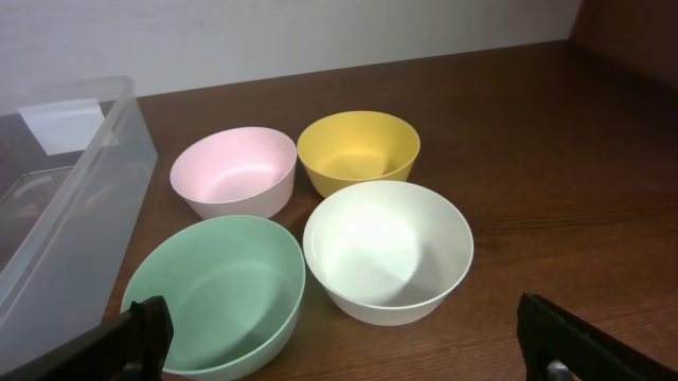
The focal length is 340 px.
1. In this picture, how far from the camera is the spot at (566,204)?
32.2 centimeters
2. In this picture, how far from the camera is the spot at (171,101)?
54.9 centimeters
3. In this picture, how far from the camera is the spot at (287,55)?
57.0 centimeters
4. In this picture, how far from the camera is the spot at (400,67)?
58.9 centimeters
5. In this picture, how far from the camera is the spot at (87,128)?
38.9 centimeters
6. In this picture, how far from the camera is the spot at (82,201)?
24.3 centimeters
